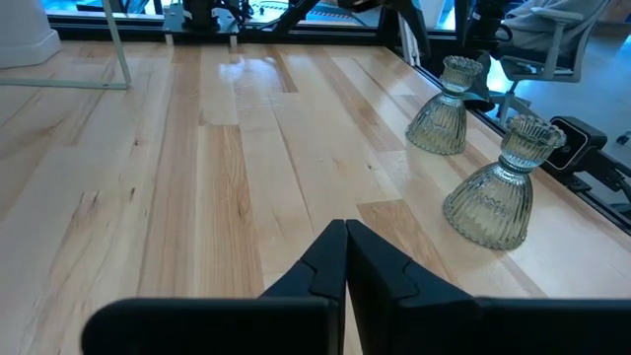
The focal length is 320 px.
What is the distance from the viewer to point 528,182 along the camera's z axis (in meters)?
0.25

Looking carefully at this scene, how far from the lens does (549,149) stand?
0.22 meters

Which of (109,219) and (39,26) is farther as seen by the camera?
(39,26)

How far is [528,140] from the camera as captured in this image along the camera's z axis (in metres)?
0.22

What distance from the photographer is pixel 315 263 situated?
7.3 centimetres

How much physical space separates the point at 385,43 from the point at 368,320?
2.258 feet

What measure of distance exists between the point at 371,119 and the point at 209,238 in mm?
259

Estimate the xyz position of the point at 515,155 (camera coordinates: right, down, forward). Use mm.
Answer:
(145, -19, 234)

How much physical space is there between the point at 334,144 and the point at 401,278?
0.30 m

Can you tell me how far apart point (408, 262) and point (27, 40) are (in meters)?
0.59

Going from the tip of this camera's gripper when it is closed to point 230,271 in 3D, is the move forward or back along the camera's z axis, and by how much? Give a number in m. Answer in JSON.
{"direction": "forward", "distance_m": 0.108}

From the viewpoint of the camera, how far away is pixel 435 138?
1.180ft

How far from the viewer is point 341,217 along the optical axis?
26.9 centimetres

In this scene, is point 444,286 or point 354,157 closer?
point 444,286

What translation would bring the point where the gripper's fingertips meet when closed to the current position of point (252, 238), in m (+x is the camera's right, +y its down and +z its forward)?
(-0.059, 0.024, 0.132)

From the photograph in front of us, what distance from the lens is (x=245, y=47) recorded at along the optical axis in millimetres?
585

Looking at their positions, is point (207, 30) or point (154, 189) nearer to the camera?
point (154, 189)

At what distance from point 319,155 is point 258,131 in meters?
0.08

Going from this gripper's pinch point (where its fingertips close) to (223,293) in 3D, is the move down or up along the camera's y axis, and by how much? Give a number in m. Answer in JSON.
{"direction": "down", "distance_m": 0.053}

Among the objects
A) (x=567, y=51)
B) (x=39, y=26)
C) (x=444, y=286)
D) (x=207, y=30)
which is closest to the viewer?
(x=444, y=286)

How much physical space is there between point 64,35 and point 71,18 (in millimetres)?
50

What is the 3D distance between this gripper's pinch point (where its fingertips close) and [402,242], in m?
0.16

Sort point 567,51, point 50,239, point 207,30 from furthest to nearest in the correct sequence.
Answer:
1. point 567,51
2. point 207,30
3. point 50,239

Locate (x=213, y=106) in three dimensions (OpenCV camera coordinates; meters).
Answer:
(-0.130, -0.094, 0.396)

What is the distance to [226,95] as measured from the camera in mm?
425

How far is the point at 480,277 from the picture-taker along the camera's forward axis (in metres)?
0.23

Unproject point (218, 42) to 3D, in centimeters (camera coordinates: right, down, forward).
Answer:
(-18.3, -25.5, 58.5)
